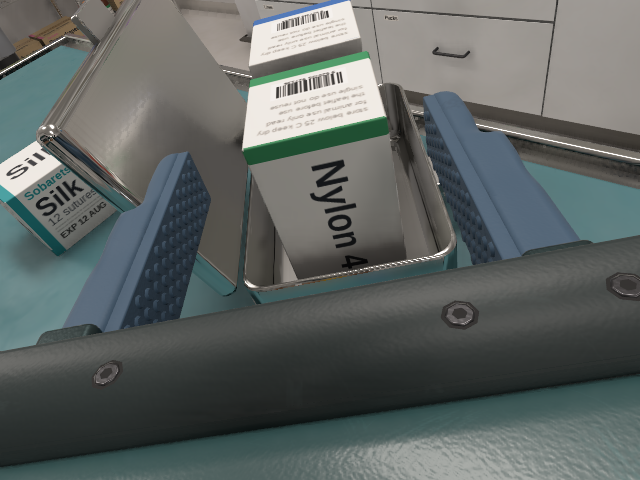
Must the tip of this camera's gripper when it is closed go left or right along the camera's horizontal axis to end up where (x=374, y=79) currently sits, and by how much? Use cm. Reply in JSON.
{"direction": "right", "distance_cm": 2.7}

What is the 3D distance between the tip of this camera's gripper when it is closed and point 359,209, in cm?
6.9

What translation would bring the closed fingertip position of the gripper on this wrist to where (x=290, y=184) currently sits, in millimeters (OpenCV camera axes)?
(-9, 5, 50)

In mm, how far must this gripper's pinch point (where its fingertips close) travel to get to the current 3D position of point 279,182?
51

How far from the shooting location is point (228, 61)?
249.2 centimetres

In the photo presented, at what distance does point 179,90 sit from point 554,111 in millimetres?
1429

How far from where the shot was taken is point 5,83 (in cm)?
66.6

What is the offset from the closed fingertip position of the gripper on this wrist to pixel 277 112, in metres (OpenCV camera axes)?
(-0.015, -0.026, 0.050)

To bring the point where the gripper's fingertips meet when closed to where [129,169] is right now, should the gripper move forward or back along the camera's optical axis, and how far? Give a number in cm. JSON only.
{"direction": "forward", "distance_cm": 3.6}

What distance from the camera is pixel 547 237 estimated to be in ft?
0.272

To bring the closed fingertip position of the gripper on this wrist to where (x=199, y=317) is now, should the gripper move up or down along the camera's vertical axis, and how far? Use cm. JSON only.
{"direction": "down", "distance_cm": 4.1}

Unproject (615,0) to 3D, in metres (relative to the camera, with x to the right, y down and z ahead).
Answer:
(0.714, -0.579, 1.105)

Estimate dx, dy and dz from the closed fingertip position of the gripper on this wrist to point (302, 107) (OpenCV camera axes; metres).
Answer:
(-0.004, -0.028, 0.048)

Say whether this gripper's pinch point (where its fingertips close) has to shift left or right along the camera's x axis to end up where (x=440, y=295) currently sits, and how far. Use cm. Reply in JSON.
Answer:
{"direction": "right", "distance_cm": 2.0}

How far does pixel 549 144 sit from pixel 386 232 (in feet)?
0.571

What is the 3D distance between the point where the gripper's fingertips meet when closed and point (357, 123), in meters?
0.039

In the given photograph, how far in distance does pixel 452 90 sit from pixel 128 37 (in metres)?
1.526

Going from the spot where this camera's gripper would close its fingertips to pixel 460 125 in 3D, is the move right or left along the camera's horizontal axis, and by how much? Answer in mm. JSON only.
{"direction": "right", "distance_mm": 40}

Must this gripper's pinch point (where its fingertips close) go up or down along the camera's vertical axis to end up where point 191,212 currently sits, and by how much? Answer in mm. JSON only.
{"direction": "down", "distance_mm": 21}

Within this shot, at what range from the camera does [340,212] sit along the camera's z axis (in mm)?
214
